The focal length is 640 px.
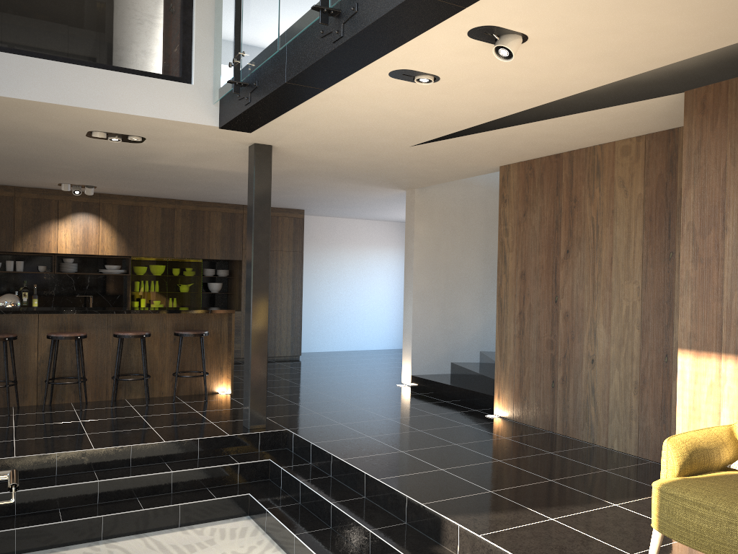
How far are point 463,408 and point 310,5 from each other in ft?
16.1

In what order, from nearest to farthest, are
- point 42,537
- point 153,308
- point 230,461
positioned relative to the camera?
point 42,537 < point 230,461 < point 153,308

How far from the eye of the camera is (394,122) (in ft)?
16.8

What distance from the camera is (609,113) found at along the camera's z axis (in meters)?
4.72

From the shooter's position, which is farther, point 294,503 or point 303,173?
point 303,173

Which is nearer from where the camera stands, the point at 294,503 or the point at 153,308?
the point at 294,503

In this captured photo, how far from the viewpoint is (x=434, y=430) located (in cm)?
616

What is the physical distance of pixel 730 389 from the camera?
385 cm

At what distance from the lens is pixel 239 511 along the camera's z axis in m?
5.26

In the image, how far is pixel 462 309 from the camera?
353 inches

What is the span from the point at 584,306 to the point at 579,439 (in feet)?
4.01

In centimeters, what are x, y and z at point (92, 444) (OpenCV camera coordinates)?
(-232, 133, 535)

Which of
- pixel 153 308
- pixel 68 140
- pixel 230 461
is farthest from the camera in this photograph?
pixel 153 308

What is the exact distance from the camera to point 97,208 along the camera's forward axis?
388 inches

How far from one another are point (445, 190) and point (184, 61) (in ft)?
14.6

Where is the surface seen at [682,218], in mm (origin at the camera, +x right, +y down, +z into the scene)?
(2032, -437, 4136)

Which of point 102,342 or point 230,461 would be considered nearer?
point 230,461

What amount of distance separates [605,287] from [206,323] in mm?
4640

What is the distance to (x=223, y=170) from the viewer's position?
24.8 ft

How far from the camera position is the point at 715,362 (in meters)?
3.93

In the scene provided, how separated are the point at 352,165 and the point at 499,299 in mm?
2175

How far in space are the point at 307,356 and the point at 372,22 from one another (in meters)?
9.21

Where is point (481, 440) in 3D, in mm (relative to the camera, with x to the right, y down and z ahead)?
(1017, 1402, 5798)
